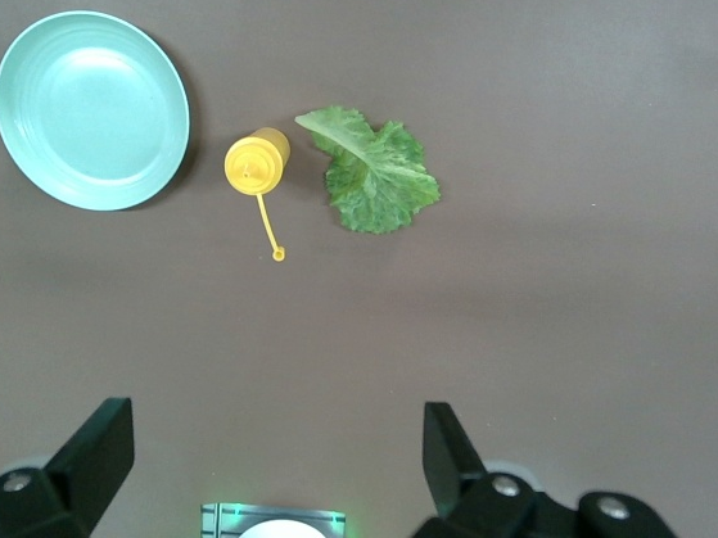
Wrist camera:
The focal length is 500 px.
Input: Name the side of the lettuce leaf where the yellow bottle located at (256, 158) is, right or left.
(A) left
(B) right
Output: (A) left
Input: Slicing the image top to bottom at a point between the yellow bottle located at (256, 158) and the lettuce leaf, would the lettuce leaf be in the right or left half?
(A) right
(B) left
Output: (A) right
